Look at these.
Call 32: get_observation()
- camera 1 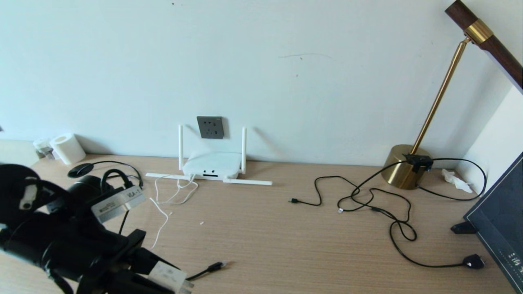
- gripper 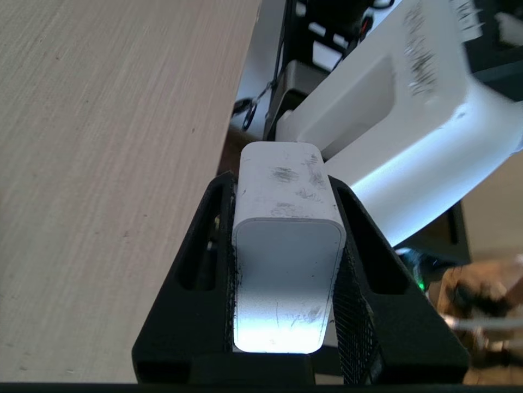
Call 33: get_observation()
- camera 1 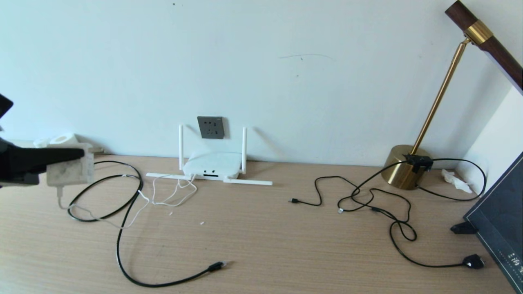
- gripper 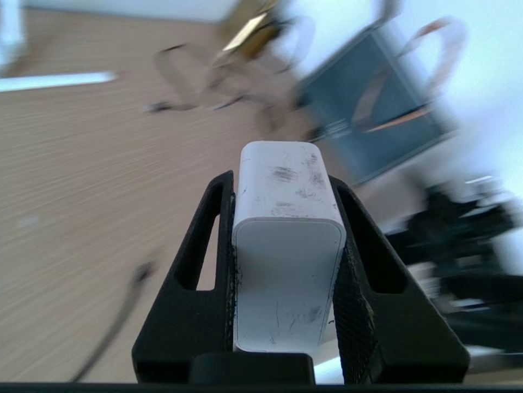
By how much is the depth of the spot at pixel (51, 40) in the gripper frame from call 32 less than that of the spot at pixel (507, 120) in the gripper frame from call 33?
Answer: 0.474 m
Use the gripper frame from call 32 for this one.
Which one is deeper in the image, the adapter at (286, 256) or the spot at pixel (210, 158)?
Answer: the spot at pixel (210, 158)
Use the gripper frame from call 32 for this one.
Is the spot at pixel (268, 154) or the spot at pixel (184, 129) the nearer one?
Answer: the spot at pixel (268, 154)
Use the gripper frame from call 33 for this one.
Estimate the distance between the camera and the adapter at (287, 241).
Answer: 0.093 m
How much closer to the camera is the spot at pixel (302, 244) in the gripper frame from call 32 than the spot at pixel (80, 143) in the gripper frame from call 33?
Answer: 0.385 m
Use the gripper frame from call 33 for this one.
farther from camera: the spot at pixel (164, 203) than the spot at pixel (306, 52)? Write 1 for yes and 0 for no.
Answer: 0
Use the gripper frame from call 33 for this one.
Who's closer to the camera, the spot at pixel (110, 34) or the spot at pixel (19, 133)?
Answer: the spot at pixel (19, 133)
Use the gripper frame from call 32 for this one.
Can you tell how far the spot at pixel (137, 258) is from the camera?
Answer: 0.302 m
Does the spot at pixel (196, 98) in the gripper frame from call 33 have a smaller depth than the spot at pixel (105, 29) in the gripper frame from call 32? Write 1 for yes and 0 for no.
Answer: 0
